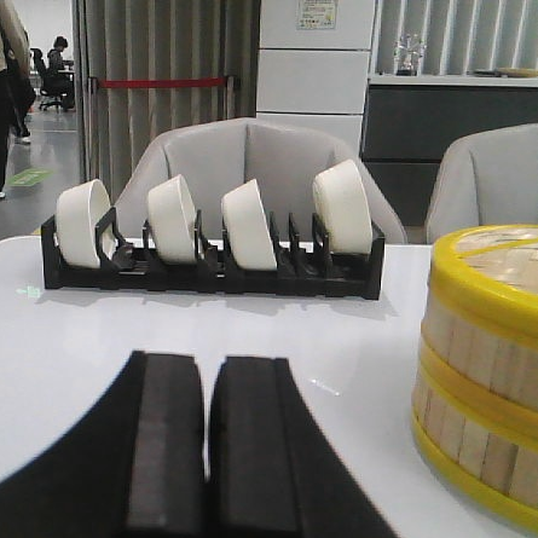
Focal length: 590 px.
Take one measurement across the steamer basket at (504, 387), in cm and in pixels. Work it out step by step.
True size ≈ 20.2 cm
Opposite edges: (503, 226), (503, 515)
Apparent size = 515 − 226 = 289 px
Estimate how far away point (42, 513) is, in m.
0.069
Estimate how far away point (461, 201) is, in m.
1.018
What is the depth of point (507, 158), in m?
1.074
